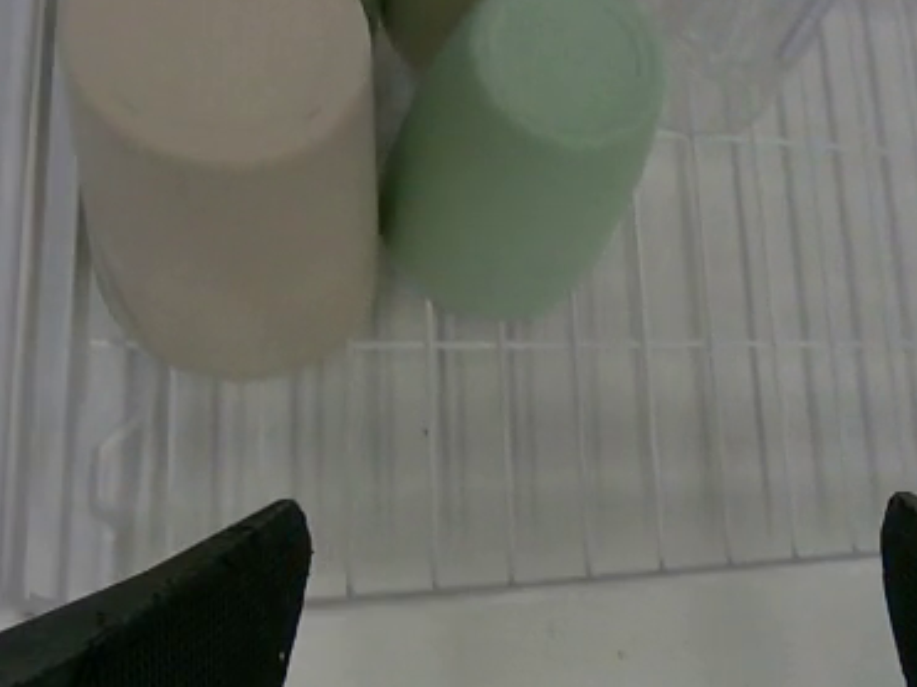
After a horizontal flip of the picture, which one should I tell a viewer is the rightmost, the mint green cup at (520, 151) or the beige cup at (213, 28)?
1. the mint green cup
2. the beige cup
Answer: 2
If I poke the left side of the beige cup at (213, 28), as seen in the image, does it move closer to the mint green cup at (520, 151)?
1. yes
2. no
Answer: 1
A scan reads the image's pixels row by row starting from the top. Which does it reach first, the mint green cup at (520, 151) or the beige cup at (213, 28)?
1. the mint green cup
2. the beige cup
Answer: 2
